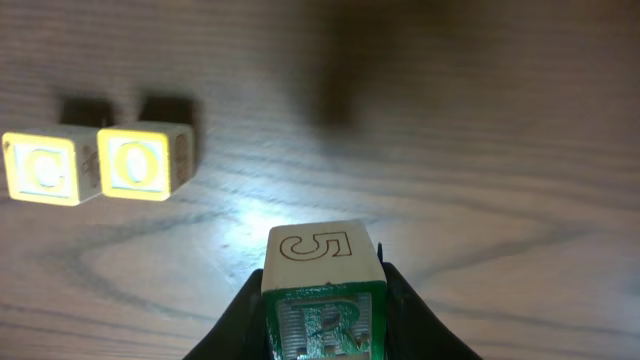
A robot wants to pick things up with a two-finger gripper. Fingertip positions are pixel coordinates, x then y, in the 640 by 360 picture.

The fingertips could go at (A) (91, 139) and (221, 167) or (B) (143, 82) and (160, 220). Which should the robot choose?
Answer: B

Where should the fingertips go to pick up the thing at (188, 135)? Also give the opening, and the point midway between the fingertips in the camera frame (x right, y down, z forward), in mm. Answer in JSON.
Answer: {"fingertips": [[154, 214], [158, 86]], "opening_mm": 65, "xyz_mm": [-78, -12, 158]}

